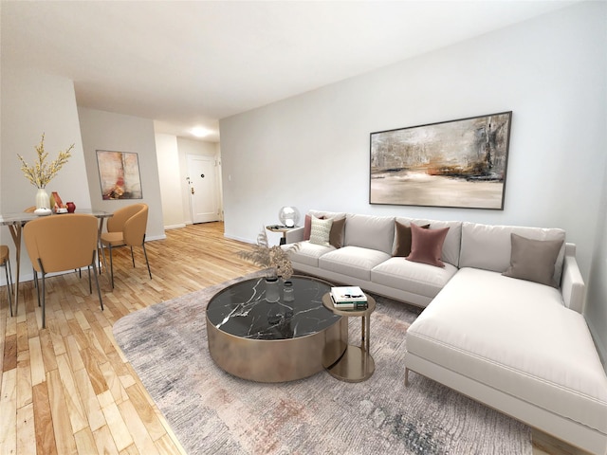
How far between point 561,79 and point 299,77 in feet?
8.98

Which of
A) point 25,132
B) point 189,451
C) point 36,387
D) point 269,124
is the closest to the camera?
point 189,451

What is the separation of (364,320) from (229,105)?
4.43m

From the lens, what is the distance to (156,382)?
171 cm

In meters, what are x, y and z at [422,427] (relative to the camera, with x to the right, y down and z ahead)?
(0.62, 1.04, 1.37)

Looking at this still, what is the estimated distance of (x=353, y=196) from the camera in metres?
3.77

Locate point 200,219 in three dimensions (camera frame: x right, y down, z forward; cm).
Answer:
(-331, -26, 841)

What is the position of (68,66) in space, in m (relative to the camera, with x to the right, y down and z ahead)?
(-2.86, -1.96, 3.18)

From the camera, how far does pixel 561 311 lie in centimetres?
159

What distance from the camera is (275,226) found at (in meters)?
4.27

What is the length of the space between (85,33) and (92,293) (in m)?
2.73

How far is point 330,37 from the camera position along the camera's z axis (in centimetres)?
259

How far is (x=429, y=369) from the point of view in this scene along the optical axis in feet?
4.96

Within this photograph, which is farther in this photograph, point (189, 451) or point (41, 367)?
point (41, 367)

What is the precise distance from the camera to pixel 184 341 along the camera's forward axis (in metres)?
2.14

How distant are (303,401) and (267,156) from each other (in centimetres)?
414

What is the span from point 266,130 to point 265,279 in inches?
136

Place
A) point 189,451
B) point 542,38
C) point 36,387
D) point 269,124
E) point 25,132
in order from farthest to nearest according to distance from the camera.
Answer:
1. point 269,124
2. point 25,132
3. point 542,38
4. point 36,387
5. point 189,451

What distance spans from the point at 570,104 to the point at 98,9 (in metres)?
4.04

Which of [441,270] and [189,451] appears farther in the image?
[441,270]

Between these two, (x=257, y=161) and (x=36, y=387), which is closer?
(x=36, y=387)

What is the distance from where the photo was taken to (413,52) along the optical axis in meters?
2.92

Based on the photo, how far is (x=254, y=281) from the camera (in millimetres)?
2436
